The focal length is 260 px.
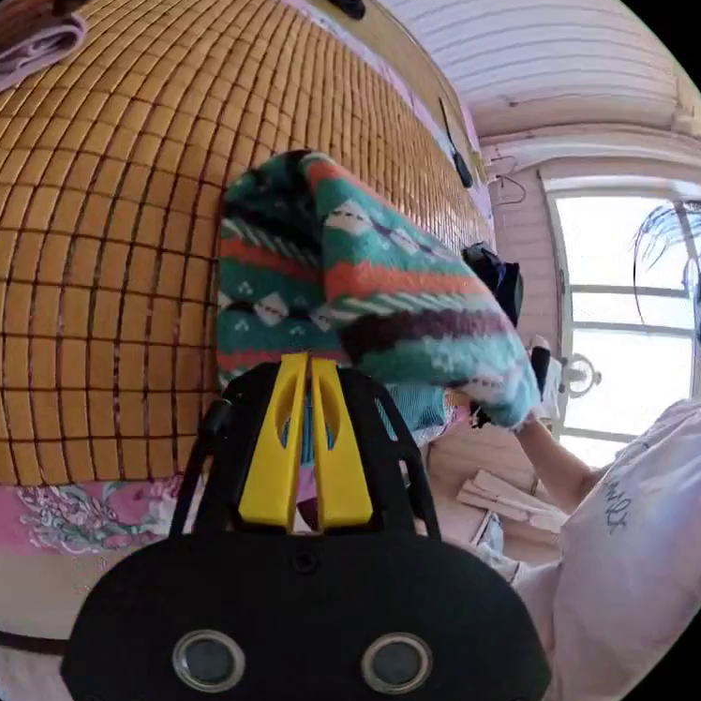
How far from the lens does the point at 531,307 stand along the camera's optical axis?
1665 mm

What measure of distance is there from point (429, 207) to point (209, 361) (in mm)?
636

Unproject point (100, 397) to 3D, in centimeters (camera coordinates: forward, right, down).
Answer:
(14.4, -19.5, 3.7)

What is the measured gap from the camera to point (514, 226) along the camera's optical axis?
170.6cm

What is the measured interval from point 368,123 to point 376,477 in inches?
23.80

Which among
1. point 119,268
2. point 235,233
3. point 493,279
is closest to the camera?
point 119,268

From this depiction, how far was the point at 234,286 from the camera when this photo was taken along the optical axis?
22.3 centimetres

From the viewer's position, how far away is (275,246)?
0.768 ft

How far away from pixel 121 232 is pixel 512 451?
2268 millimetres

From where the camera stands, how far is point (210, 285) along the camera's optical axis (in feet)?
0.706

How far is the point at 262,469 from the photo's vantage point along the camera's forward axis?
0.068 metres

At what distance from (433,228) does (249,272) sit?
55.5 centimetres

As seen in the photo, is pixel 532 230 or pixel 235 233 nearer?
pixel 235 233

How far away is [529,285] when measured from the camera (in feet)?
5.469

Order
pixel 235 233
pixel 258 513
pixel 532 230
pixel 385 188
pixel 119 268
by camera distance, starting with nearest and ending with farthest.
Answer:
pixel 258 513 → pixel 119 268 → pixel 235 233 → pixel 385 188 → pixel 532 230

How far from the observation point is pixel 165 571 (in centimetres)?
3.4

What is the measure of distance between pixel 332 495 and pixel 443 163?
3.289 ft

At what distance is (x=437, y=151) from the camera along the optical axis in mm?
700

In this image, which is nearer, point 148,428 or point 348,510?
point 348,510

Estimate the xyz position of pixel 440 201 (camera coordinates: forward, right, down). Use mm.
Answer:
(676, 272, -426)

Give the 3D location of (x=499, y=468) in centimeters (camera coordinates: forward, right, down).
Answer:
(172.7, 116.1, 87.4)

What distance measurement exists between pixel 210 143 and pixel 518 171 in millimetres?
2419

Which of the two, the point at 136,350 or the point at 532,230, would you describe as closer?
the point at 136,350
